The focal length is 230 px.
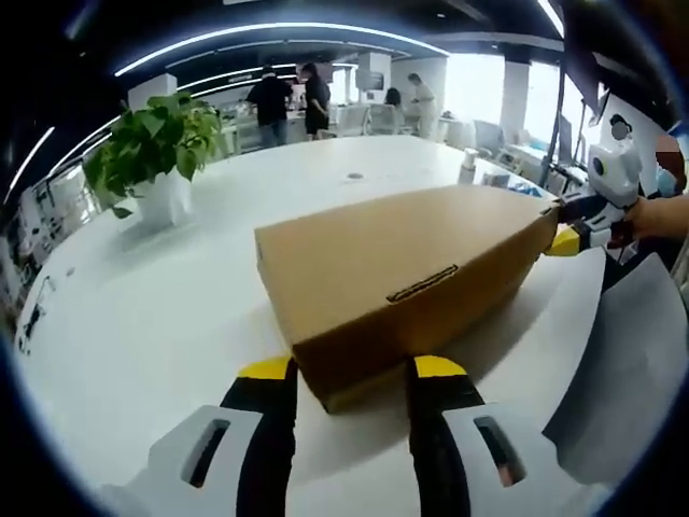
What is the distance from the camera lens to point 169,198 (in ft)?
1.191

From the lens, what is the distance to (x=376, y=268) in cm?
10.9

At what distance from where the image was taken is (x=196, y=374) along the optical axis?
0.166m

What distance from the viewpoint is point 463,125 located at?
3.696 metres

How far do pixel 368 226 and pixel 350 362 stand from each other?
0.095 meters

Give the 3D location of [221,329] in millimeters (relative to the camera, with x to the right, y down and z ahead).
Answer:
(-146, 80, 213)

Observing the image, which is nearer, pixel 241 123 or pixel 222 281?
pixel 222 281

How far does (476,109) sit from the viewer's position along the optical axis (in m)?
3.698

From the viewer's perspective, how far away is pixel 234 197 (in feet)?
1.598

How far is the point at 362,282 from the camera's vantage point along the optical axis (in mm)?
100

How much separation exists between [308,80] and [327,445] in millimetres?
3099

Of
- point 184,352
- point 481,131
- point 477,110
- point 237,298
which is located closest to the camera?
point 184,352

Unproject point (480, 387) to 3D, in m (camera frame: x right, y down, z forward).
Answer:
(0.119, 0.122, 0.162)

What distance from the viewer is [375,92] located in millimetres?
3049

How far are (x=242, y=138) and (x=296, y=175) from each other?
261.6 cm

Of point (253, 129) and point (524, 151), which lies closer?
point (524, 151)

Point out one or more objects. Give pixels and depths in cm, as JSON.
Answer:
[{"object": "shoe box", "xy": [399, 275], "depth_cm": 10.2}, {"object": "white table", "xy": [162, 312], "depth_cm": 21.8}]

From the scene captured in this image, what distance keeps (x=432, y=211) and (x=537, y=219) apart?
0.326ft
